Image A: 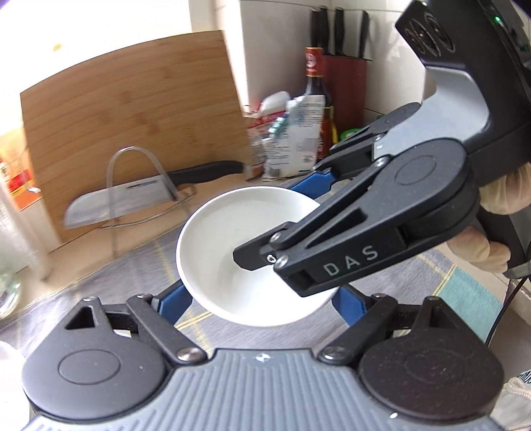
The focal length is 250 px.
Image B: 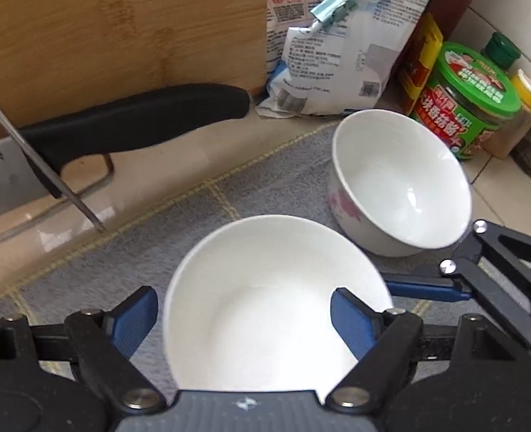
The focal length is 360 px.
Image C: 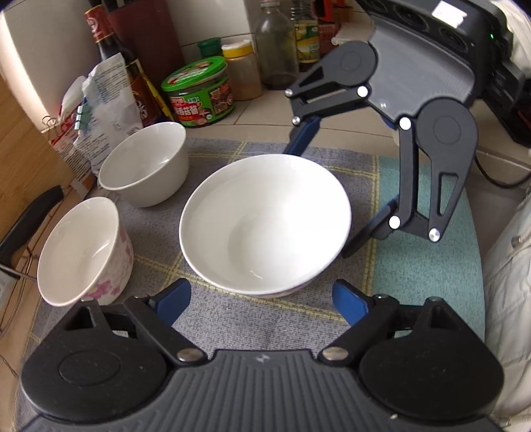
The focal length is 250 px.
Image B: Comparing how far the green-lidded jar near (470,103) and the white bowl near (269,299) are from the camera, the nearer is the white bowl.
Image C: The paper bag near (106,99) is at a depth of 25.9 centimetres.
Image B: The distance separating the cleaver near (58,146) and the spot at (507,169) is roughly 44.0 centimetres.
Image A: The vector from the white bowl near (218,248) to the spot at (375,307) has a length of 12.2 centimetres.
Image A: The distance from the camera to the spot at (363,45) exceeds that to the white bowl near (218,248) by 20.3 centimetres.
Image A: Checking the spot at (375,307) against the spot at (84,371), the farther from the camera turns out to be the spot at (375,307).
